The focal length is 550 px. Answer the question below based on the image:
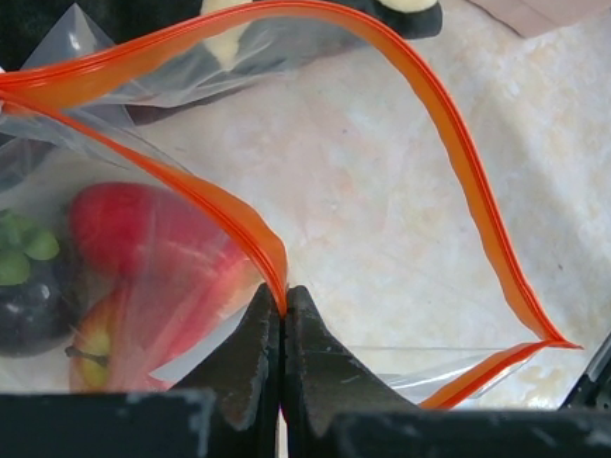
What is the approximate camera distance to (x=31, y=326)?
256 millimetres

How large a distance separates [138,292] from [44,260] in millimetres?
48

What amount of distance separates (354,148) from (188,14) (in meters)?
0.20

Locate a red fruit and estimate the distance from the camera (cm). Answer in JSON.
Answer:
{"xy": [152, 245], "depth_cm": 27.7}

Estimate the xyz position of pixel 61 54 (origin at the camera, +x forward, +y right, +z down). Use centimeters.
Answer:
(20.5, -9.3, -6.7)

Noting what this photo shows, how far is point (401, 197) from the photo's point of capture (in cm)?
44.1

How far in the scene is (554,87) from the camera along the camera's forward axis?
0.55 metres

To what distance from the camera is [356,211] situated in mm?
420

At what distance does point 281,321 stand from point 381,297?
307mm

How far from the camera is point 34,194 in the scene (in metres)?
0.28

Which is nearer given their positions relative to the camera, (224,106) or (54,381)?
(54,381)

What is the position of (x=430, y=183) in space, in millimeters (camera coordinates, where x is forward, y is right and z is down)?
(458, 103, -38)

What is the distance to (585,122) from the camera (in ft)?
1.86

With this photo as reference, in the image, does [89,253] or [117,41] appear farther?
[89,253]

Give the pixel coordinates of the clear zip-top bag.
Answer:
[179,173]

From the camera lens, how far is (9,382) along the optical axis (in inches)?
11.58

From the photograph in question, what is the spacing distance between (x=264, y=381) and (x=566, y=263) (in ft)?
1.63

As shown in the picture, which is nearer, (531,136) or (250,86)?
(250,86)

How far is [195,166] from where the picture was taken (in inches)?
14.41
